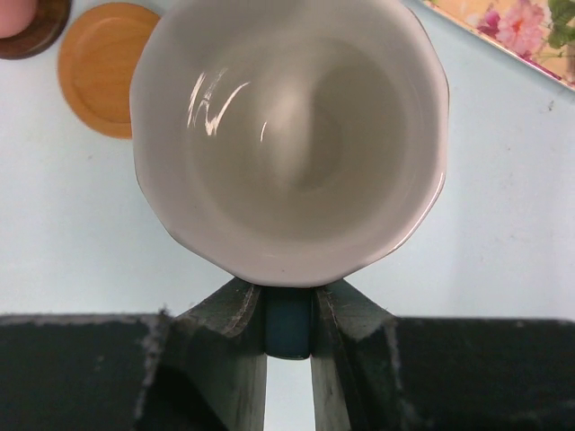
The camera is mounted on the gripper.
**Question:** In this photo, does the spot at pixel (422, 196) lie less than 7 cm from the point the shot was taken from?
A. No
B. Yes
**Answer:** A

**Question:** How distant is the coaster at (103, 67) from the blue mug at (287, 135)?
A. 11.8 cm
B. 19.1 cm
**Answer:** B

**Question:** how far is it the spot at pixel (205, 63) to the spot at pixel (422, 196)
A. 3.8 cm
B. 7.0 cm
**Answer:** B

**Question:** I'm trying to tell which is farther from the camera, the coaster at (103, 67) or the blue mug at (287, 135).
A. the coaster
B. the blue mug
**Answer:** A

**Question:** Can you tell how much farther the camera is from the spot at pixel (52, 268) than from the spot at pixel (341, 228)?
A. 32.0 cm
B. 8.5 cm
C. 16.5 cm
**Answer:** C

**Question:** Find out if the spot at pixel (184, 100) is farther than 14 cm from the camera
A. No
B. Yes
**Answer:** A

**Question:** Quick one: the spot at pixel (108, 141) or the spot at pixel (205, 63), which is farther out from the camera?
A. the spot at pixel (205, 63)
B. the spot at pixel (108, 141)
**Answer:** B

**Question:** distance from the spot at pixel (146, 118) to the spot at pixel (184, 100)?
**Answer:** 1.3 cm

